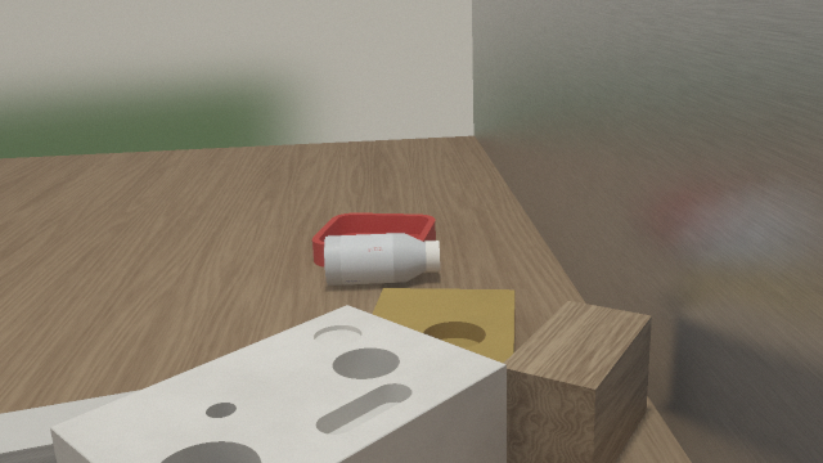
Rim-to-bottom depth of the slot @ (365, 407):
1.1cm
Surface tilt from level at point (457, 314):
0 deg
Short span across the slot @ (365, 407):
2.0cm
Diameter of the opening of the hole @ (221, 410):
1.5cm
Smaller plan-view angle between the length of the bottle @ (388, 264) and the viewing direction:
90 deg
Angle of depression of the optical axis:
18 deg
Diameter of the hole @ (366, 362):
3.8cm
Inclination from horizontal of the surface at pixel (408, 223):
88 deg
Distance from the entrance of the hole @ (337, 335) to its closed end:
0.3cm
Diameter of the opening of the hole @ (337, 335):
2.9cm
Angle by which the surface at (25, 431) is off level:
0 deg
